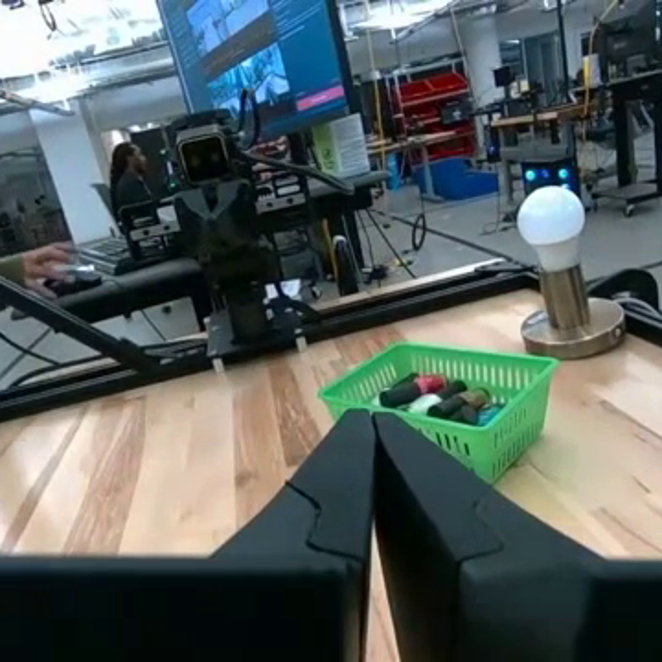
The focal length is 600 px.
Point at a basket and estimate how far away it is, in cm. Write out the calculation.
Location: (451, 359)
Edges: (372, 358), (540, 429)
Size in the image = sqrt((540 - 372)**2 + (429 - 358)**2) = 182 px
Physical size ~ 15.6 cm
Depth = focal length * physical size / size in the image = 600 * 15.6 / 182 = 51.4 cm
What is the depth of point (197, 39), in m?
1.332
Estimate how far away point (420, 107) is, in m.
4.710
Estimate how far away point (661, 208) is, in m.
4.234
